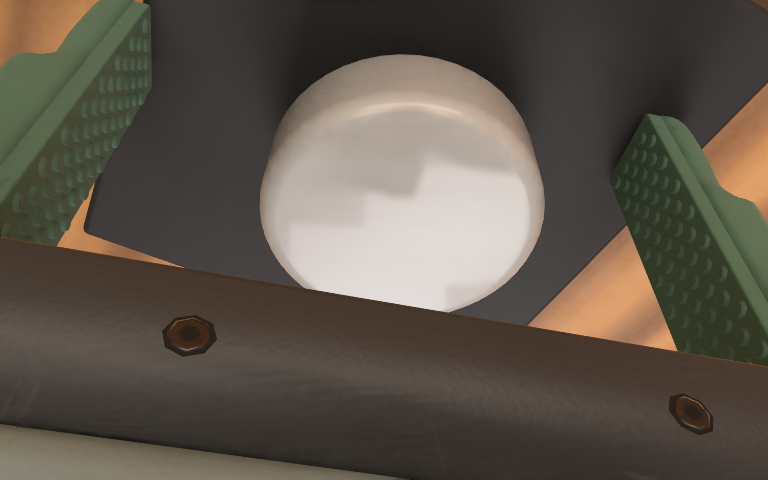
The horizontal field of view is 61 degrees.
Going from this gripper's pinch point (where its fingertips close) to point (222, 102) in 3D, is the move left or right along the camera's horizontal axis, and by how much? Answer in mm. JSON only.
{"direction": "left", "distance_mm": 41}

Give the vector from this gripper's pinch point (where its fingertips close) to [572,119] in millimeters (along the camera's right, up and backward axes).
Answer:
(40, -4, -3)

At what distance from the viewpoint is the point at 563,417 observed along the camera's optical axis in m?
0.063

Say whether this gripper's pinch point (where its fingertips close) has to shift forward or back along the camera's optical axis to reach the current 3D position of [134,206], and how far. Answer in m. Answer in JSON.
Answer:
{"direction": "forward", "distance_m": 0.022}

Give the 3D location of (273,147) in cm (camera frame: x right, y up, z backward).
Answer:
(-2.3, 1.9, -13.3)

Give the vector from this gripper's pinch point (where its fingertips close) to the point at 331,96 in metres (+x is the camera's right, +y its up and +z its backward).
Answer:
(-0.014, -0.005, 0.025)

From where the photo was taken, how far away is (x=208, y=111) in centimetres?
15.2

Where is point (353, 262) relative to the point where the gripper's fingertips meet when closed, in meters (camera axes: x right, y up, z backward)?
(-0.010, -0.037, 0.007)

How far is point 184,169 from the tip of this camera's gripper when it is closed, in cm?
5.7

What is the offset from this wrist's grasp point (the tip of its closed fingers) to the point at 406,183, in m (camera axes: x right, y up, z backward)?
(0.001, -0.021, 0.021)

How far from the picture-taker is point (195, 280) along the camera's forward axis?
65 mm

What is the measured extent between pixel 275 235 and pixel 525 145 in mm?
54

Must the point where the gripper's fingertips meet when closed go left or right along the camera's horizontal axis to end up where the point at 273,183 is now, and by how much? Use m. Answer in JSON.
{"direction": "left", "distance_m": 0.026}

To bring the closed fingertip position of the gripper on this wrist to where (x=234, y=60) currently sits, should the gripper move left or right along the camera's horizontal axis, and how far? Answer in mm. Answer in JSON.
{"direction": "left", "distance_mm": 37}

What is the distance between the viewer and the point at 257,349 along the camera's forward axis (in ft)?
0.199

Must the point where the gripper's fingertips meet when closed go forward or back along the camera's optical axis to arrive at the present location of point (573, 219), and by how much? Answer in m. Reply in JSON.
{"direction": "forward", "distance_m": 0.022}

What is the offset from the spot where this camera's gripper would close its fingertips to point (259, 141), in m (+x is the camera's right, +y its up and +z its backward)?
(-0.034, -0.008, -0.008)

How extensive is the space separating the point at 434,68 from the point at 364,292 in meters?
0.052

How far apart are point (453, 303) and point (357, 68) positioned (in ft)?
0.187

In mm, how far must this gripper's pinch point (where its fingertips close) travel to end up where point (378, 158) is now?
30
